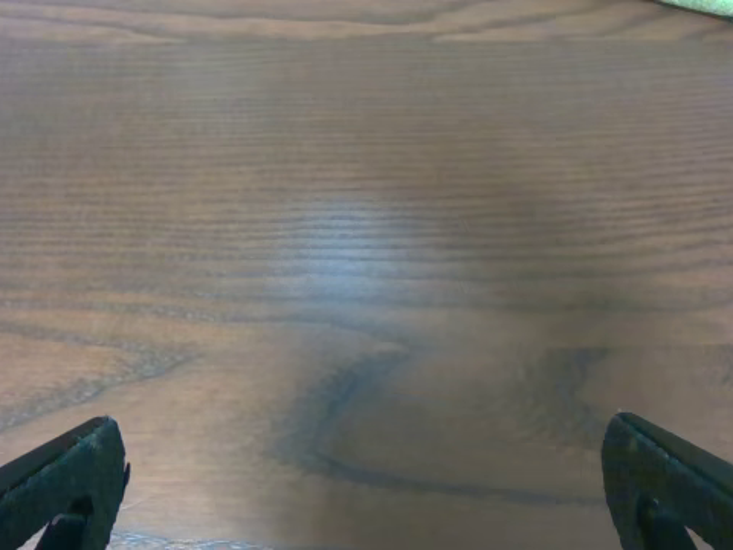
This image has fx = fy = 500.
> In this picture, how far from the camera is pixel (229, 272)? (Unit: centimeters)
20.4 centimeters.
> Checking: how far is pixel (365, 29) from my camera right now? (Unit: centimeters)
27.6 centimeters.
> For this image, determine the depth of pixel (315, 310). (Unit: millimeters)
197 millimeters.
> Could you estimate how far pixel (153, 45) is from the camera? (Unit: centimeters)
26.5 centimeters.
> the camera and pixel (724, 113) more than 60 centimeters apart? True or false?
False.
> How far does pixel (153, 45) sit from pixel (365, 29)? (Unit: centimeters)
11.7 centimeters.
